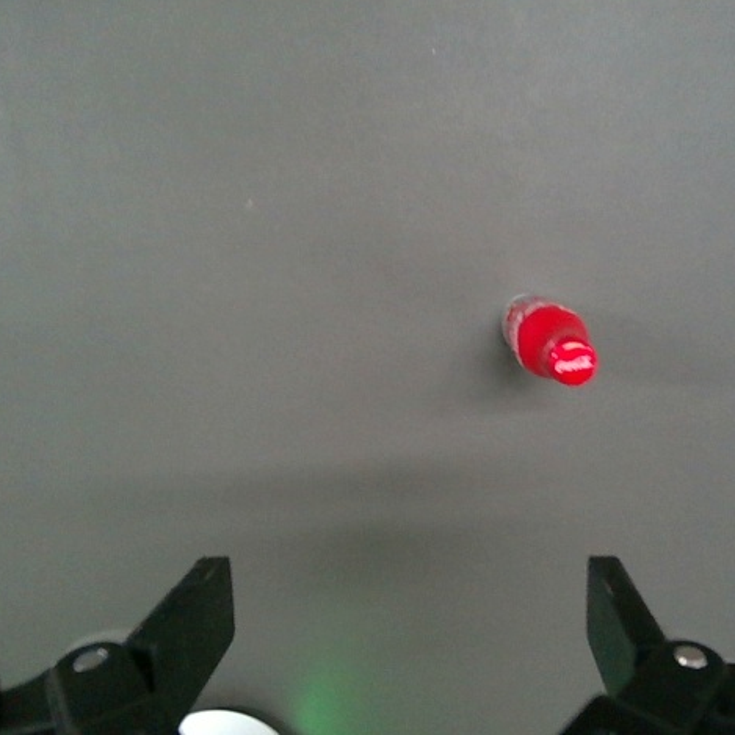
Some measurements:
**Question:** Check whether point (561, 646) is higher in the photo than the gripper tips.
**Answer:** No.

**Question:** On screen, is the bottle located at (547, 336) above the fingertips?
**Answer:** Yes.

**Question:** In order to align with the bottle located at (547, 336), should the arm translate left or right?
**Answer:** Pretty sure it's right.

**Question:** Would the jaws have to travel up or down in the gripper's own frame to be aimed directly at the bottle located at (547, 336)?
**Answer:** It's up in the gripper's frame.

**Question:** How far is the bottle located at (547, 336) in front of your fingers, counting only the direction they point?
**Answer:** That'd be 225 millimetres.

